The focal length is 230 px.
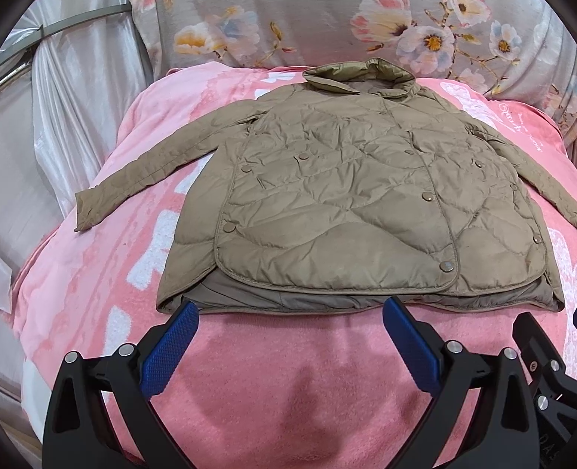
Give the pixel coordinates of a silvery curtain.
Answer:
(65, 113)

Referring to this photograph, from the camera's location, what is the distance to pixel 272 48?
548mm

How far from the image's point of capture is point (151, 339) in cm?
7.2

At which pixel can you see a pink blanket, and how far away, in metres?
(289, 383), 0.156 metres

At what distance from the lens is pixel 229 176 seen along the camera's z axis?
0.926 feet

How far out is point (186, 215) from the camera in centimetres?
25.5

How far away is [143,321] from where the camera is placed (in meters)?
0.195

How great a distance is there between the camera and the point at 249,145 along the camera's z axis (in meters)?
0.320

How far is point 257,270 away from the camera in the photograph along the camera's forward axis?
0.181 metres

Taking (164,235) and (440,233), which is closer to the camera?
(440,233)

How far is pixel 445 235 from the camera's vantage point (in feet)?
0.586

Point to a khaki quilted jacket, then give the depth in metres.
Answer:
(349,200), 0.235 metres

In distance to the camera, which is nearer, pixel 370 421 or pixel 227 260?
pixel 370 421

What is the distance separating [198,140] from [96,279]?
0.291 m

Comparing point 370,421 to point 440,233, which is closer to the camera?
point 370,421

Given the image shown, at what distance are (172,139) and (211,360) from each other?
0.425 metres

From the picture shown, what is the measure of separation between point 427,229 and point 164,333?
0.210 metres

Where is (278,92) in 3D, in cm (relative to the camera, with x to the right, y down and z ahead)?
(-2.3, -33.1, 46.3)

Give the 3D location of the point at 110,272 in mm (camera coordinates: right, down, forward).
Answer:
(-243, 52, 240)

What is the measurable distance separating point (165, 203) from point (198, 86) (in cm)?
40.5
